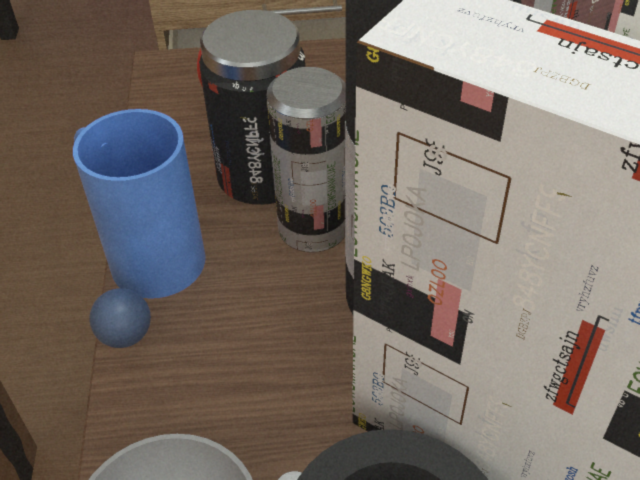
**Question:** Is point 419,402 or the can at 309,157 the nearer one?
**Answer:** Point 419,402

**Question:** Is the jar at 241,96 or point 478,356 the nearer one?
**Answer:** Point 478,356

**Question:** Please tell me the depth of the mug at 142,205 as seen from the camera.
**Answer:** About 20.4 inches

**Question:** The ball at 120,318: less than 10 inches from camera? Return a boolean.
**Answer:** False

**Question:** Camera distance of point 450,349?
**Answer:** About 15.8 inches

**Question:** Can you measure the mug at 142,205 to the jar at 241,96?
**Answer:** About 4.2 inches

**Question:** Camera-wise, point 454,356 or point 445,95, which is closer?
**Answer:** Point 445,95

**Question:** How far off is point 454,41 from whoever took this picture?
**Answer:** About 12.1 inches

